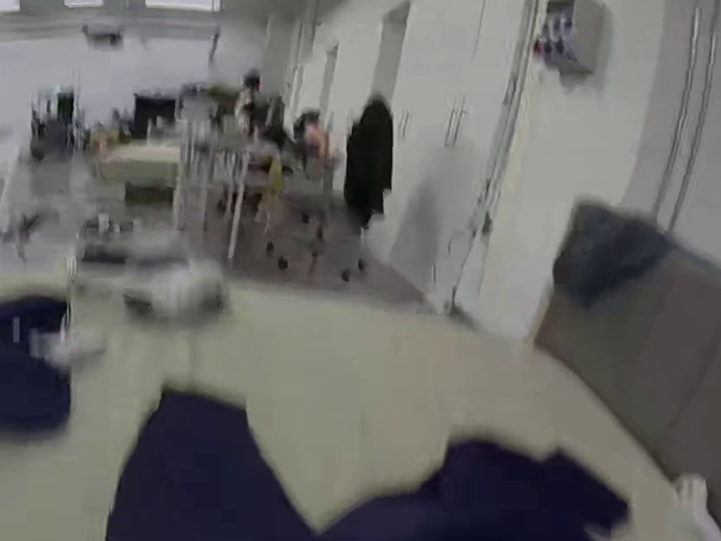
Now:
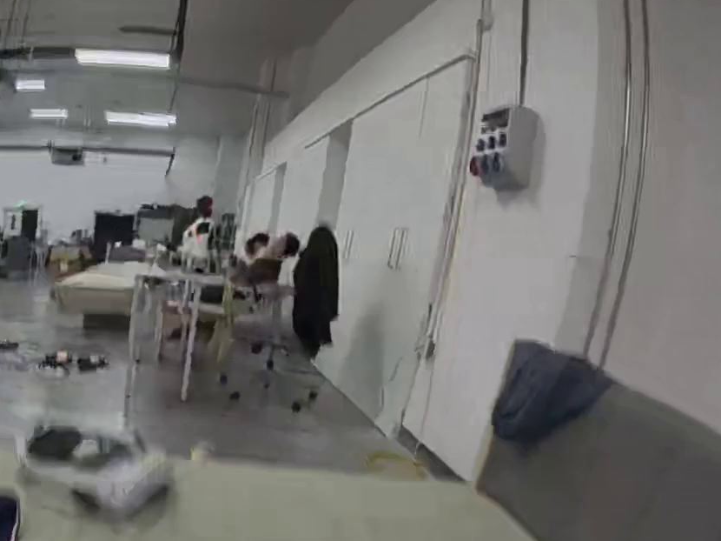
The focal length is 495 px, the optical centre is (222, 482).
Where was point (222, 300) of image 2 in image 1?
[270, 173]
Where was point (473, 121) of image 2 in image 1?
[537, 9]
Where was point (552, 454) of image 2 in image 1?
[613, 310]
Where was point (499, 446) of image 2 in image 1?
[558, 300]
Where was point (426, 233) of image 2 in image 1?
[485, 113]
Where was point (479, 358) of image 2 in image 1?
[537, 232]
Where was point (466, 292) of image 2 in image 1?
[524, 173]
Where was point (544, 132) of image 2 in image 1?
[611, 22]
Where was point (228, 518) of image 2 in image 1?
[285, 331]
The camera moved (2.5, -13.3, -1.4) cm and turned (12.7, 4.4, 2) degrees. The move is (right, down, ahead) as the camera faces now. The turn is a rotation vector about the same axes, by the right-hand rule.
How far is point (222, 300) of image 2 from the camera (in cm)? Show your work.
Same point in image 1: (270, 173)
Lens distortion: too large to triangulate
Estimated depth: about 399.6 cm
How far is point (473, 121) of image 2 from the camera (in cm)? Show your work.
Same point in image 1: (537, 9)
Lens distortion: too large to triangulate
Estimated depth: about 191.7 cm
